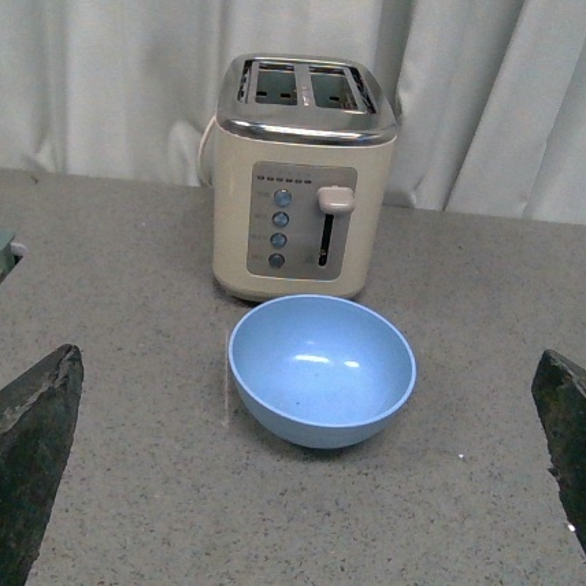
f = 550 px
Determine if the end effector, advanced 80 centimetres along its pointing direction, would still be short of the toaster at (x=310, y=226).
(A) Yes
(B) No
(B)
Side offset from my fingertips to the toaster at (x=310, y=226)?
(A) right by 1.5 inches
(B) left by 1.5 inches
(A)
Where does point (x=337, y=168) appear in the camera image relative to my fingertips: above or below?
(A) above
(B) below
(A)
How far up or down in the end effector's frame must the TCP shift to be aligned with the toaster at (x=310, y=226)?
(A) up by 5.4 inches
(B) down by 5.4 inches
(B)
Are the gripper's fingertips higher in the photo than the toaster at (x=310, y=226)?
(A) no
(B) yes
(A)
